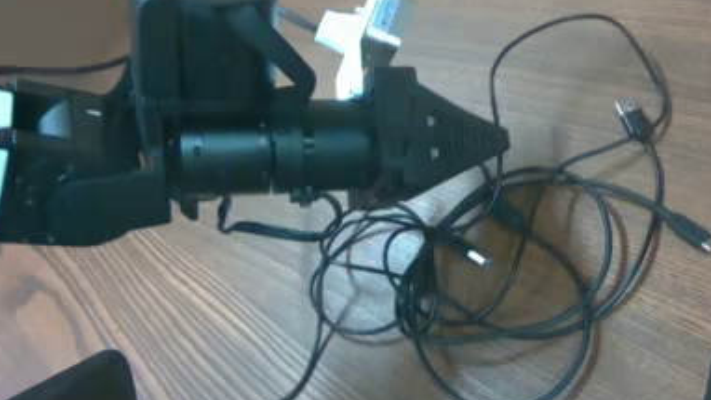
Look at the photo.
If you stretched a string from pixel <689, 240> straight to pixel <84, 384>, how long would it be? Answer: 34.1 cm.
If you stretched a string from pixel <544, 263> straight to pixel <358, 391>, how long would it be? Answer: 14.9 cm.
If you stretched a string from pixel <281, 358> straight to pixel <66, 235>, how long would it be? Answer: 19.9 cm.
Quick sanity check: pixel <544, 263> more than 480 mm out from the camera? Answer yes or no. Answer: No.
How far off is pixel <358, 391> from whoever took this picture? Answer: 40.8 cm.
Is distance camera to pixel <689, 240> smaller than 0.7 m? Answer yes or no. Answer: Yes.
